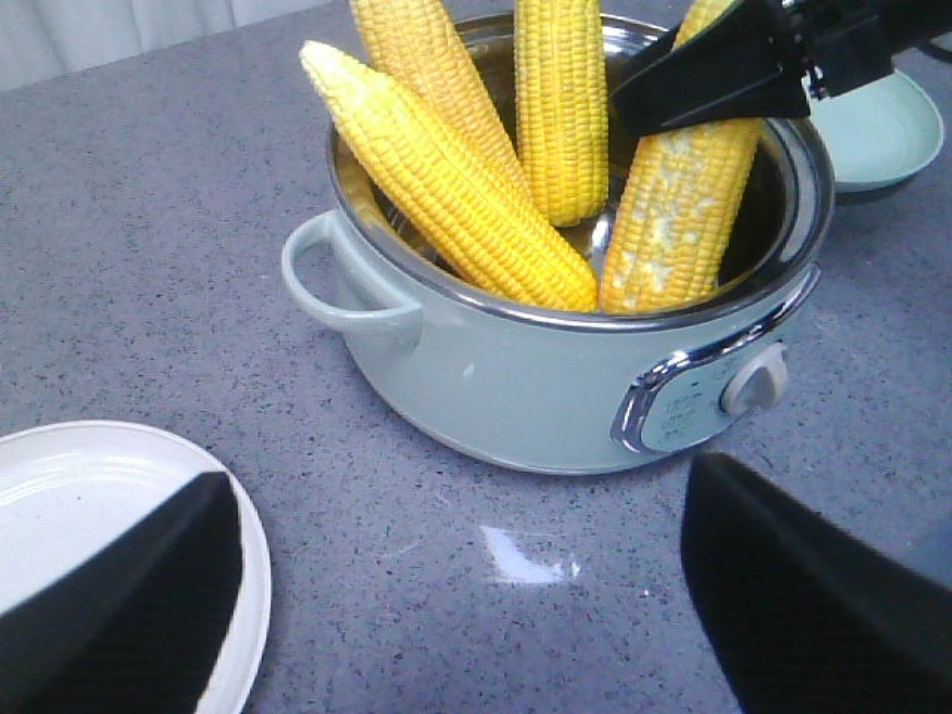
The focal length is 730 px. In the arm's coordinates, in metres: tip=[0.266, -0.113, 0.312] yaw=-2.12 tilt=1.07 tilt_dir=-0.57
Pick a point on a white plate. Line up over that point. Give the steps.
White plate: pixel (89, 493)
Where the gripper would land: below the picture
Offset right in the picture ≈ -0.171 m
Offset up in the picture ≈ 0.117 m
Picture right, in the arm's axes = (cos(yaw), sin(yaw)) = (cos(-2.12), sin(-2.12)) = (-0.522, -0.853)
Picture up, in the arm's axes = (-sin(yaw), cos(yaw)) = (0.853, -0.522)
Move = offset right × picture right + offset up × picture up = -0.171 × (-0.522, -0.853) + 0.117 × (0.853, -0.522) = (0.189, 0.085) m
Goal = tip + move = (0.266, -0.113) + (0.189, 0.085) = (0.455, -0.028) m
Distance to move = √(0.189² + 0.085²) = 0.207 m
Lined up already (within 0.02 m)? 0.207 ≥ 0.02, so no
